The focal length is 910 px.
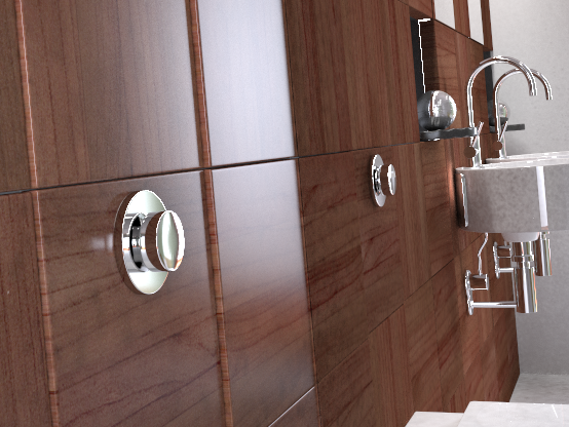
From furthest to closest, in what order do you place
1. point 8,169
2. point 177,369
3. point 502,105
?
point 502,105 → point 177,369 → point 8,169

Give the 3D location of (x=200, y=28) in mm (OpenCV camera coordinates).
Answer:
(-92, -204, 988)

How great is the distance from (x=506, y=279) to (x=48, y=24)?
0.71 m

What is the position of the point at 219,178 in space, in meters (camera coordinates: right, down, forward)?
(-0.07, -0.04, 1.01)

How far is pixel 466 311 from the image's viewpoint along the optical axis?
1214mm

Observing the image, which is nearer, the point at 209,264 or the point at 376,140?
the point at 209,264

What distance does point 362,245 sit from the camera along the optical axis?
4.11 ft

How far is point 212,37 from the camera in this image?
1016mm

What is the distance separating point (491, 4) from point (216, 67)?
0.38 m

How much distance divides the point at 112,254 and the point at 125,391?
0.12m

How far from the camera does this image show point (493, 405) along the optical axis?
1.22 metres

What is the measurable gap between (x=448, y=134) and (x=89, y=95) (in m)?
0.57

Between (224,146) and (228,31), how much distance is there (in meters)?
0.14

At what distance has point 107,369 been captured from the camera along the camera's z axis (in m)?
0.79

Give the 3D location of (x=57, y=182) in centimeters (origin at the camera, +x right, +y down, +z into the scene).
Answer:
(-18, -3, 73)

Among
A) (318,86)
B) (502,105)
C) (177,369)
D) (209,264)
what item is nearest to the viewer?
(177,369)

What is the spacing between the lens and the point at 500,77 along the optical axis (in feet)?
3.84

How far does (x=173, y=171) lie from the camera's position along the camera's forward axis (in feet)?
3.04

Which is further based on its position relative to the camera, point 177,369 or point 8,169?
point 177,369

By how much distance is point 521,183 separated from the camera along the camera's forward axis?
3.86ft

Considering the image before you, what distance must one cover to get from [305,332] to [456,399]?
8.4 inches

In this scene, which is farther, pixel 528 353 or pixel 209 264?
pixel 528 353

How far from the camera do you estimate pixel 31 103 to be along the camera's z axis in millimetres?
696
